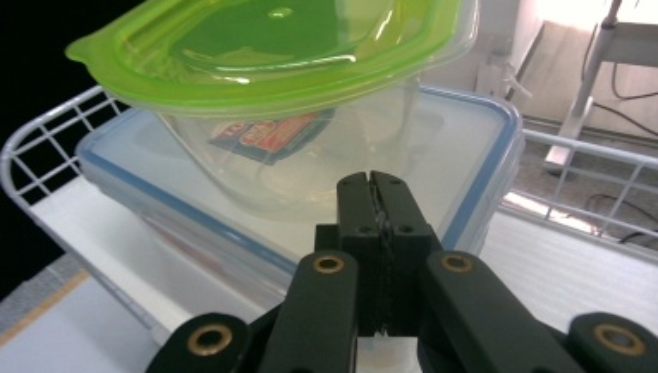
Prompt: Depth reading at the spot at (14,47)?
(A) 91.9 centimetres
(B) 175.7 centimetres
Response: (A)

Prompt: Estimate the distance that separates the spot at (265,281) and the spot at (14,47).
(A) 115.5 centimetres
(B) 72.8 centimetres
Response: (A)

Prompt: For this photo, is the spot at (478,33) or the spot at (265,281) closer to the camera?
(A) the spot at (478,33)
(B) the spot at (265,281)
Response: (B)

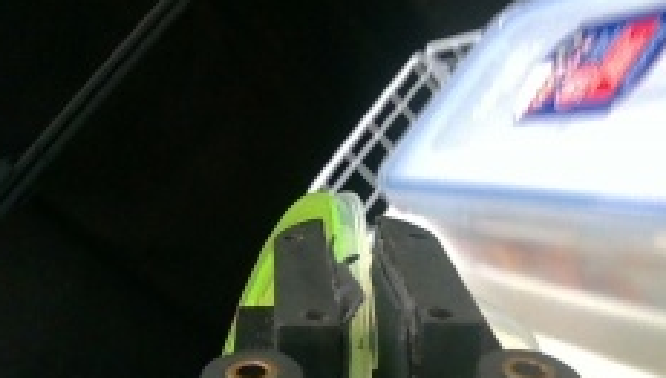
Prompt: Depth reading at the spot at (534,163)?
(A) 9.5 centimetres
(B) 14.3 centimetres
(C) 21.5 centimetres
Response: (C)

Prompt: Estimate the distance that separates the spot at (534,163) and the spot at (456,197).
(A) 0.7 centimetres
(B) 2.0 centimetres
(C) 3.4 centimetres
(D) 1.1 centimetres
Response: (C)

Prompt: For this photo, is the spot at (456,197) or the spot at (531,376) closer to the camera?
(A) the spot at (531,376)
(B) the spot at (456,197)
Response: (A)

